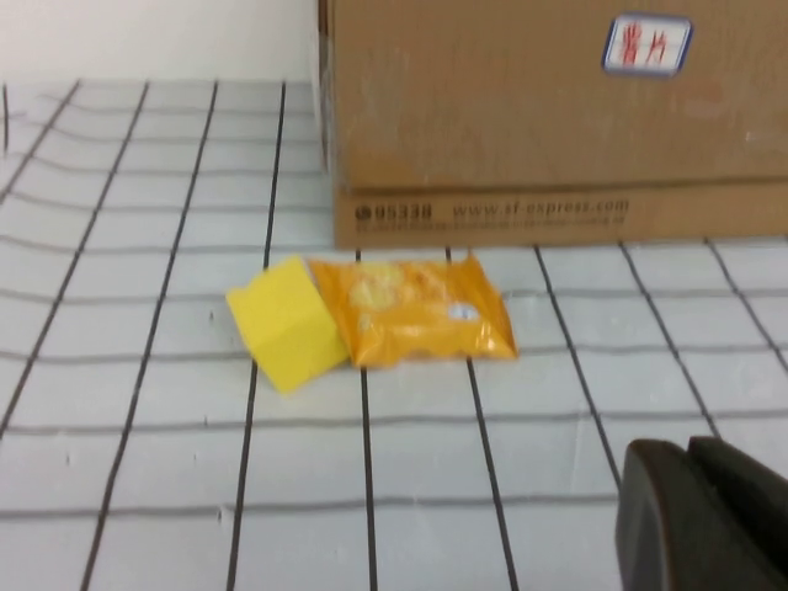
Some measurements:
Query: For my lab report, what is the width of the yellow block in centimetres?
Result: Around 3.7cm across.
Query: depth from camera for the small orange packet
(Unit: centimetres)
Result: I'd estimate 32.8cm.
Query: Give the 3D distance separating the small orange packet at pixel column 414, row 312 and the bench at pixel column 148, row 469. (Unit: centimetres)
Result: About 12.7cm.
